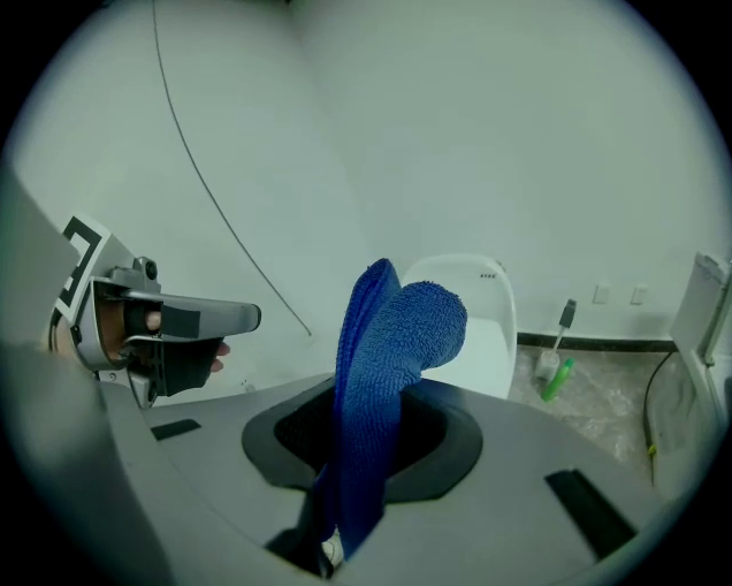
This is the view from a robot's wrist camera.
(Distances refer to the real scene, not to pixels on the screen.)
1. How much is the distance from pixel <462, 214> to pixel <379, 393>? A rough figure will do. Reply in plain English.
Pixel <462, 214> and pixel <379, 393> are 83 centimeters apart.
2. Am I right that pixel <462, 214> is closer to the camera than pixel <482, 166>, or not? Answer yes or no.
no
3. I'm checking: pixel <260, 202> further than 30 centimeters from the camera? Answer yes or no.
yes
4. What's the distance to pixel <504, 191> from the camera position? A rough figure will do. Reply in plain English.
The z-distance from the camera to pixel <504, 191> is 52 centimeters.
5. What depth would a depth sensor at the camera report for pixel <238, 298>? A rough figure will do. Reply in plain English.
Pixel <238, 298> sits 55 centimeters from the camera.
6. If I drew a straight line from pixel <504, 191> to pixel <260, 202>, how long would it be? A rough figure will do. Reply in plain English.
Pixel <504, 191> and pixel <260, 202> are 97 centimeters apart.
